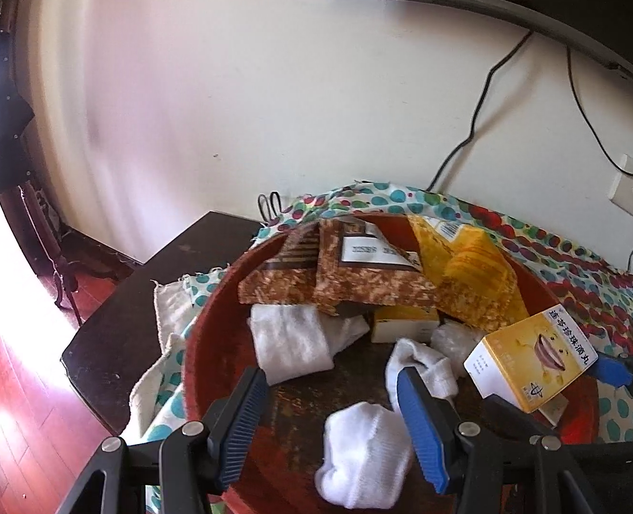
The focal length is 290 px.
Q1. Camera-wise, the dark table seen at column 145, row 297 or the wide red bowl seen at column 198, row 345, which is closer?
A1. the wide red bowl

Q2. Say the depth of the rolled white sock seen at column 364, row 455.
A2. roughly 11.7 centimetres

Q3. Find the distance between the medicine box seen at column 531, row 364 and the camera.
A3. roughly 11.8 centimetres

